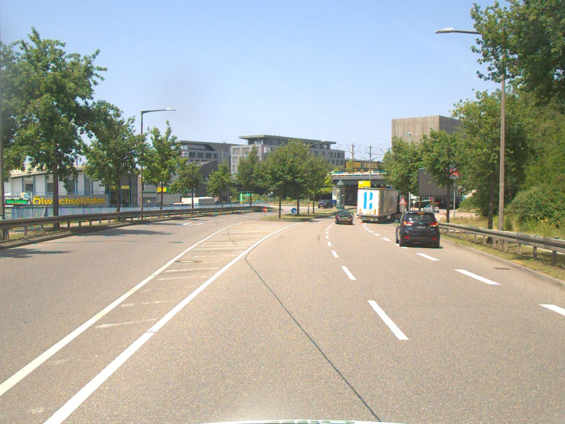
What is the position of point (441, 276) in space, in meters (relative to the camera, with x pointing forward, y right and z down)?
(13.73, 3.83, 1.48)

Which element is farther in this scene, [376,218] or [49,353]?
[376,218]

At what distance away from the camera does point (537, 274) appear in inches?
561

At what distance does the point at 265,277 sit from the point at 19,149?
1746 centimetres

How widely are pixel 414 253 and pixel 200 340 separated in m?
15.6

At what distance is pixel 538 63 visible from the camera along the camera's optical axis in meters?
14.1

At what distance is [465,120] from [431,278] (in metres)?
15.7

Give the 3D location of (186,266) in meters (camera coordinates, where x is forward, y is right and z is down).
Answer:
(15.08, -2.55, 1.36)

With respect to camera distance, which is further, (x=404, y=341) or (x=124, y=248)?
(x=124, y=248)

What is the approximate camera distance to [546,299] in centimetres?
1043

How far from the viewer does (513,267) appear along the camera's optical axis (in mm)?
16649

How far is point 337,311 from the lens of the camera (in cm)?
879

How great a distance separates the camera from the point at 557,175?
87.0ft

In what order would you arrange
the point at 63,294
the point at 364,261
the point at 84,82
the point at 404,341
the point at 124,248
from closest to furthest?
the point at 404,341 < the point at 63,294 < the point at 364,261 < the point at 124,248 < the point at 84,82

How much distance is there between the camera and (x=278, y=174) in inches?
2413

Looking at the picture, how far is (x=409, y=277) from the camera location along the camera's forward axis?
44.4ft

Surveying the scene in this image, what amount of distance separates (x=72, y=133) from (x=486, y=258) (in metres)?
19.7

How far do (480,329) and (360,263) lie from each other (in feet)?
29.8

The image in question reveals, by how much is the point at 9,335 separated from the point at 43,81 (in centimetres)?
2212

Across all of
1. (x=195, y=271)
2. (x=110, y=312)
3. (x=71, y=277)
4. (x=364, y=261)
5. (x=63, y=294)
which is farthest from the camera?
(x=364, y=261)

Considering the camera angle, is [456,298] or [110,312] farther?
[456,298]

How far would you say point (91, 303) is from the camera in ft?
29.6

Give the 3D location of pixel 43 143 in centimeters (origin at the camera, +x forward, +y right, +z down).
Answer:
(2570, -1083, -297)
